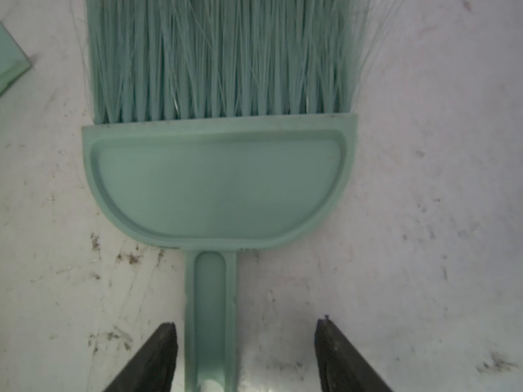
Operator: Gripper needs to face the mint-green plastic hand brush seen at (217, 186). What's the shift across and up/down, in millimetres?
Robot: 10 mm left, then 45 mm up
Operator: How far is the mint-green plastic hand brush seen at (217, 186) beyond where the jaws currently end, along the gripper axis, in millimetres?
Robot: 36 mm
